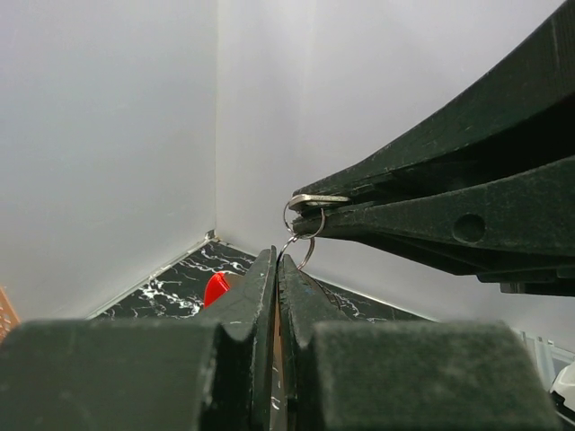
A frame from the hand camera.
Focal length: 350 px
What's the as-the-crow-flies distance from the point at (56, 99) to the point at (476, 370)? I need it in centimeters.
68.0cm

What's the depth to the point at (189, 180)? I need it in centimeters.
87.5cm

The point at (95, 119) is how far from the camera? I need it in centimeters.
62.5cm

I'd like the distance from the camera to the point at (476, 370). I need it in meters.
0.031m

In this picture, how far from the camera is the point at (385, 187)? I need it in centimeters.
12.9cm

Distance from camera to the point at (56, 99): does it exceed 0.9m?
no

